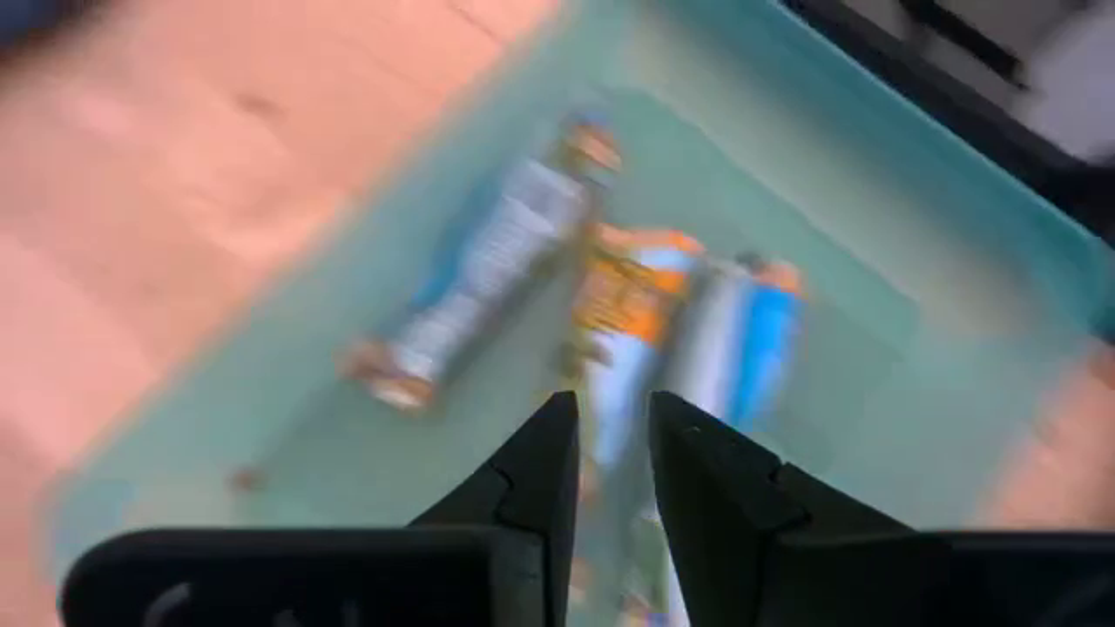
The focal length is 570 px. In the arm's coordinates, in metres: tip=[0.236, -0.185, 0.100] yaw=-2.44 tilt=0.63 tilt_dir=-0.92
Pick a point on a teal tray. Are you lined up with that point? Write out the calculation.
Teal tray: pixel (211, 455)
Spot straight below the gripper: (578, 442)
Offset right in the picture ≈ -0.132 m
Offset up in the picture ≈ -0.006 m
Picture right, in the arm's axes = (cos(yaw), sin(yaw)) = (cos(-2.44), sin(-2.44)) = (-0.764, -0.645)
Picture up, in the arm's axes = (-sin(yaw), cos(yaw)) = (0.645, -0.764)
Move = offset right * picture right + offset up * picture up = -0.132 * (-0.764, -0.645) + (-0.006) * (0.645, -0.764) = (0.097, 0.090) m
Target = tip + move = (0.236, -0.185) + (0.097, 0.090) = (0.333, -0.095) m
Distance to move = sqrt(0.097^2 + 0.090^2) = 0.132 m
Lined up (within 0.02 m)? 0.132 >= 0.02, so no
